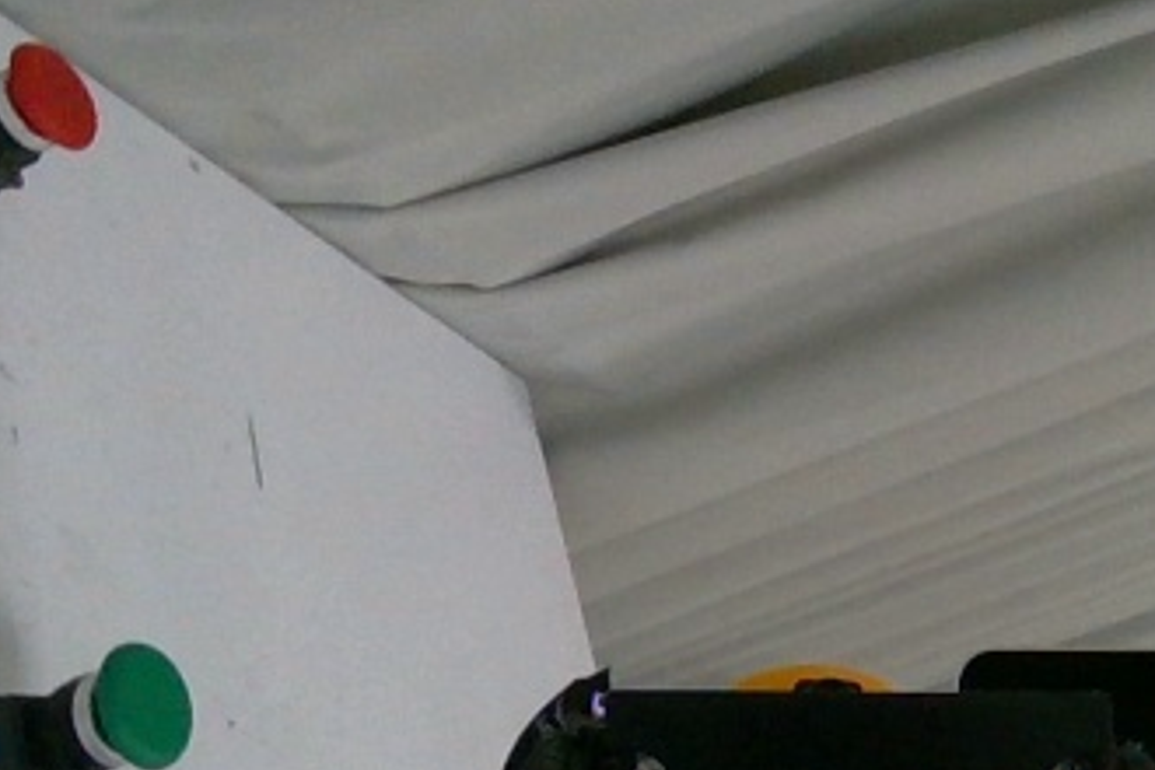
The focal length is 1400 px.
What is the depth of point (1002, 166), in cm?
82.8
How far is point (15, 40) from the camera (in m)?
0.579
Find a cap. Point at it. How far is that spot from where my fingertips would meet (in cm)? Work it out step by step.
Where the fingertips would meet: at (820, 739), depth ≈ 10.2 cm
Cap: at (141, 698), depth ≈ 40.1 cm
Ahead = object depth - fingertip depth = 40.1 - 10.2 = 29.9 cm
Right of the fingertips ≈ -16.9 cm
Down from the fingertips ≈ 5.1 cm
Total distance = √(ahead² + right² + down²) = √(29.9² + (-16.9)² + 5.1²) = 34.7 cm
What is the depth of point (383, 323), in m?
0.863
